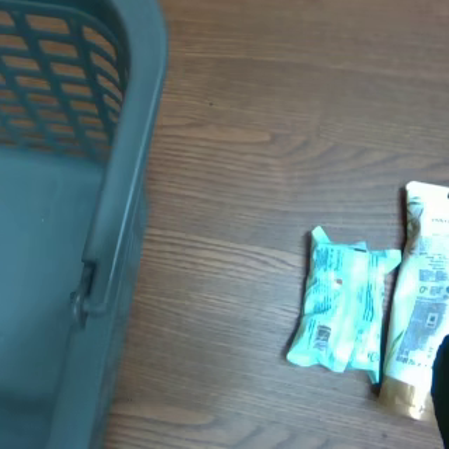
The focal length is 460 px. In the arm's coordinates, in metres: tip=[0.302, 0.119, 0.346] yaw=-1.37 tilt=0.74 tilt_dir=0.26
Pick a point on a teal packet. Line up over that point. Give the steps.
Teal packet: pixel (336, 343)
Where the gripper would land: (202, 338)
Offset right in the picture ≈ 0.117 m
Offset up in the picture ≈ -0.001 m
Picture right, in the arm's axes = (cos(yaw), sin(yaw)) = (cos(-1.37), sin(-1.37)) = (0.199, -0.980)
Picture up, in the arm's axes = (-sin(yaw), cos(yaw)) = (0.980, 0.199)
Move = offset right × picture right + offset up × picture up = 0.117 × (0.199, -0.980) + (-0.001) × (0.980, 0.199) = (0.022, -0.115) m
Target = tip + move = (0.302, 0.119) + (0.022, -0.115) = (0.324, 0.004) m
Length of the move = √(0.022² + (-0.115)²) = 0.117 m
Lined up already (within 0.02 m)? 0.117 ≥ 0.02, so no
